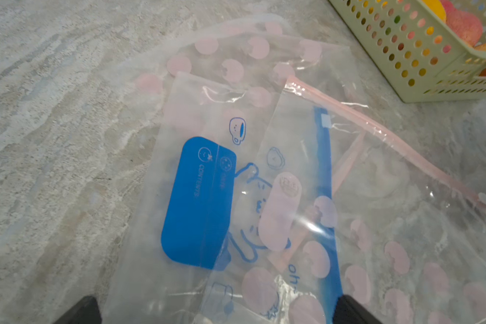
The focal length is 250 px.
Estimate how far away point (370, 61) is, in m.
0.362
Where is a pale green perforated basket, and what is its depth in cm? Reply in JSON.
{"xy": [379, 19], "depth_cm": 34.8}
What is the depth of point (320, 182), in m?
0.229
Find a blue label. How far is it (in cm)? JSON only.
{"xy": [198, 204], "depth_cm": 18.0}
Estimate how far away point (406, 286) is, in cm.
20.0
